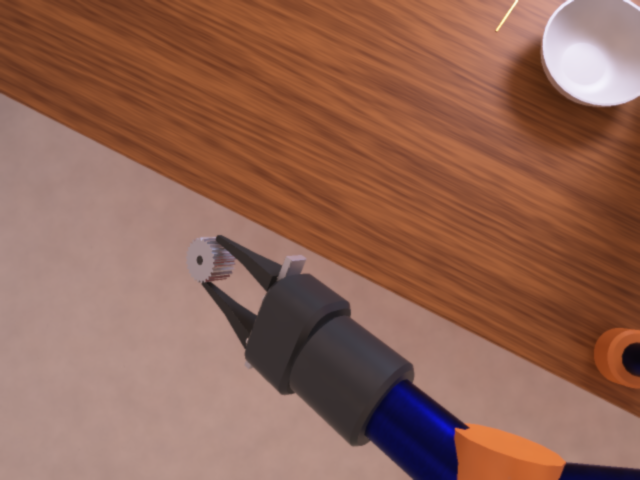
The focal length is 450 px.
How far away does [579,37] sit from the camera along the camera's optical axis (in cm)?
61.8

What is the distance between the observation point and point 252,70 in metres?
0.61

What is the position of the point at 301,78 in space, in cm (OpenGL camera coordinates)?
(-2.5, 22.0, -61.3)

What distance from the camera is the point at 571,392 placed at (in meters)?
1.20

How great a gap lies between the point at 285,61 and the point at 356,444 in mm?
515

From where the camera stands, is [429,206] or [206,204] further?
[206,204]

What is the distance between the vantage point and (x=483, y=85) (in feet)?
2.01

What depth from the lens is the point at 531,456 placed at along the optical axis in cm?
21.3

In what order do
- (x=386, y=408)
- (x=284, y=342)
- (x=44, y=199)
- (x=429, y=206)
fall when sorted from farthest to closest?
(x=44, y=199) > (x=429, y=206) > (x=284, y=342) > (x=386, y=408)

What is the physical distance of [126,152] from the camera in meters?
0.60

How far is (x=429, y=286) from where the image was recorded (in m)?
0.58

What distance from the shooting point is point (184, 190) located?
125.2 centimetres

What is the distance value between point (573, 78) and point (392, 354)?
54.4cm

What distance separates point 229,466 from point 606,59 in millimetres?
1187

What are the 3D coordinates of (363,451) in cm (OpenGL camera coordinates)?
(11.4, -55.5, -118.1)

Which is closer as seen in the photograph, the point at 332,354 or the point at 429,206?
the point at 332,354

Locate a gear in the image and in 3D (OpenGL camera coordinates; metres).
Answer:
(209, 260), at (-0.084, -0.015, -0.340)

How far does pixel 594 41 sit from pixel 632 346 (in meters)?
0.41
